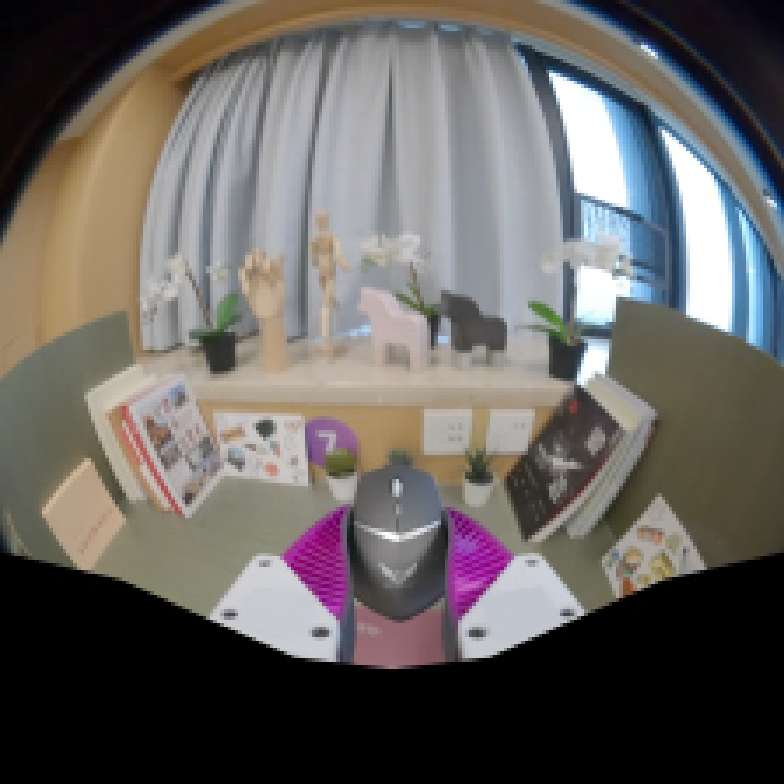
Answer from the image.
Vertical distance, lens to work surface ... 404 mm
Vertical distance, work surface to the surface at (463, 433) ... 122 mm
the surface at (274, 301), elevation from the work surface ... 359 mm
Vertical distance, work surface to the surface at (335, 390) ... 202 mm
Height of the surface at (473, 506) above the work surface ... 0 mm
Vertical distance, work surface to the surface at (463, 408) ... 169 mm
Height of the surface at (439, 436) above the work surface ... 116 mm
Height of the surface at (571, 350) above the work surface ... 275 mm
